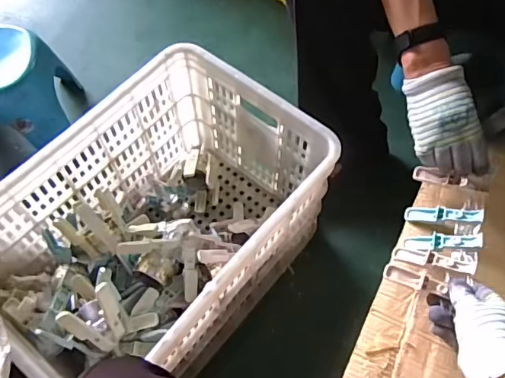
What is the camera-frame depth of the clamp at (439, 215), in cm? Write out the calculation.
Opposite edges: (404, 215), (484, 215)
True size parallel to the image plane: about 11.1 cm
Size in pixels = 484 - 404 = 80 px
Focal length: about 480 px
Depth = focal length * true size / size in pixels = 480 * 11.1 / 80 = 66.6 cm
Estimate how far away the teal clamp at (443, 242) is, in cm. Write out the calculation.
Opposite edges: (402, 242), (483, 240)
True size parallel to the image plane: about 10.7 cm
Size in pixels = sqrt((483 - 402)^2 + (242 - 240)^2) = 81 px
Depth = focal length * true size / size in pixels = 480 * 10.7 / 81 = 63.4 cm
